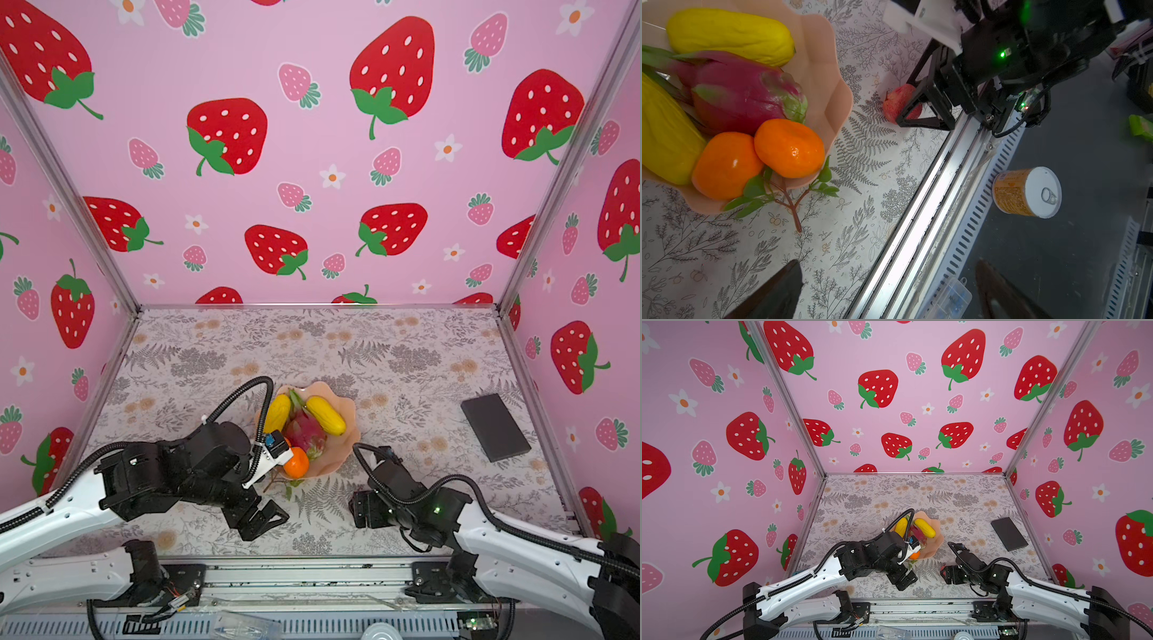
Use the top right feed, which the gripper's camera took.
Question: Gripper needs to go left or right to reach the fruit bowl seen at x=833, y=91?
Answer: left

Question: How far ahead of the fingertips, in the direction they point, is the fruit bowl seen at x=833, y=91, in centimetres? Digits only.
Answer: 18.2

